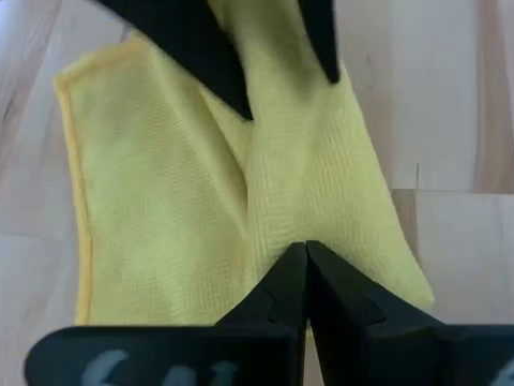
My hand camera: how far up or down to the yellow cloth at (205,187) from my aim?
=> Up: 0.5 inches
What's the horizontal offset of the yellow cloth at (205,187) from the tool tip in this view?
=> Left: 1.4 inches
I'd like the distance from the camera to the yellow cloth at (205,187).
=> Approx. 5.4 inches
